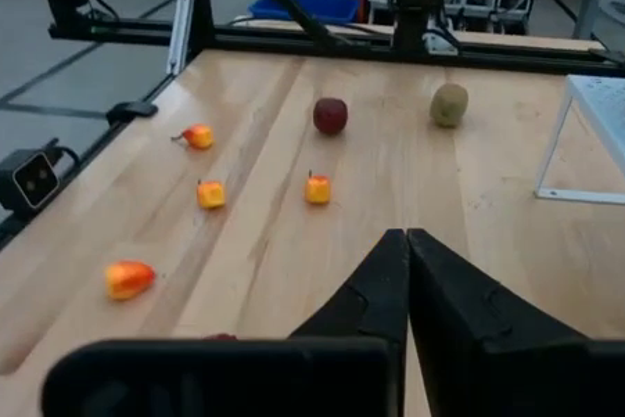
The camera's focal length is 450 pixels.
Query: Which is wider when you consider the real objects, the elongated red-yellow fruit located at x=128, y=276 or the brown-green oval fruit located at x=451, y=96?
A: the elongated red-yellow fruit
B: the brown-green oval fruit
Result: B
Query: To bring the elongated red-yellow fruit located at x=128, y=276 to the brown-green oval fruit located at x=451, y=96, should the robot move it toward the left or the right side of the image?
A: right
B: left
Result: A
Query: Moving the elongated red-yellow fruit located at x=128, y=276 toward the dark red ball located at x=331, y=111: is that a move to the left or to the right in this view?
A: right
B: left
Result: A
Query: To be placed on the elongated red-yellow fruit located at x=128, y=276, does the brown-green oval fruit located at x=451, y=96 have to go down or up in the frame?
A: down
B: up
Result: A
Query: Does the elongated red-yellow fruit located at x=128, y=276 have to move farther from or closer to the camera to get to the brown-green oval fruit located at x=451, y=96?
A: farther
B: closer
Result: A
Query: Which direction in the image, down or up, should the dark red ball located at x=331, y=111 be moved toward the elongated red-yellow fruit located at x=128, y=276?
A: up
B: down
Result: B
